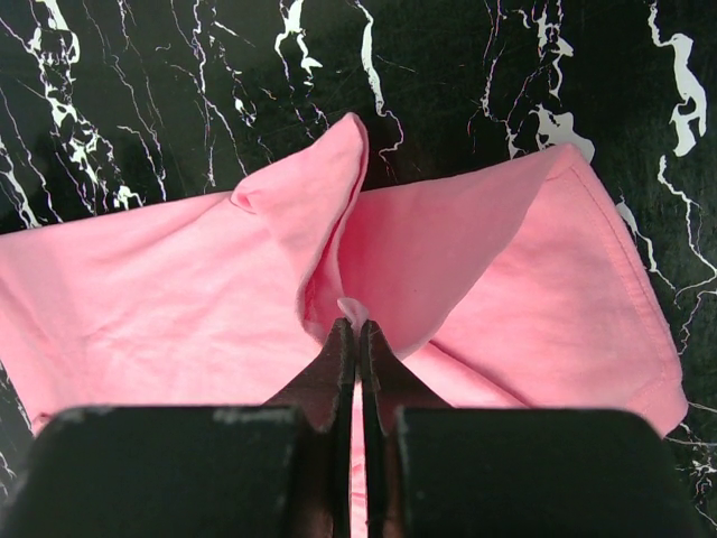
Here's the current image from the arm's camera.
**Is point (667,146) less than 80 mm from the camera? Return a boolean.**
false

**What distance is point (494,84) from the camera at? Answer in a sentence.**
Point (494,84) sits about 221 mm away.

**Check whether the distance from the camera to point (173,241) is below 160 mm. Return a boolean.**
false

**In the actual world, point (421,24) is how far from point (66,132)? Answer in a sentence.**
That's roughly 294 mm.

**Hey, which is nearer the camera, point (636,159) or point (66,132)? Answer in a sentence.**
It looks like point (636,159) is nearer.

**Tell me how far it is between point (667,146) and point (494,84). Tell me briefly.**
Looks like 86 mm.

